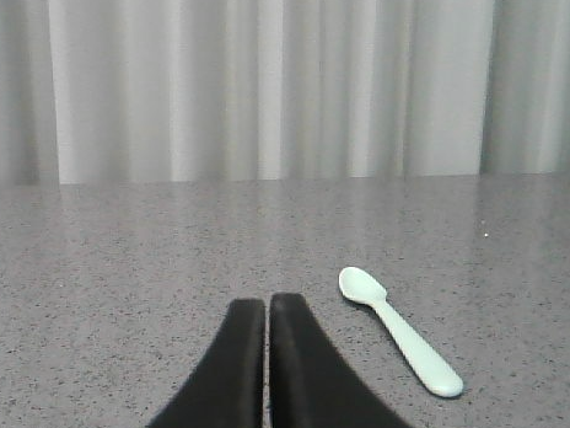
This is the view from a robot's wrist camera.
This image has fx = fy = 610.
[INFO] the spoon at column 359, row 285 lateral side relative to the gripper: right
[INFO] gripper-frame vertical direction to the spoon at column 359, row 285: down
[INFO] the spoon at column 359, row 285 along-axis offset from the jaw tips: 30 cm
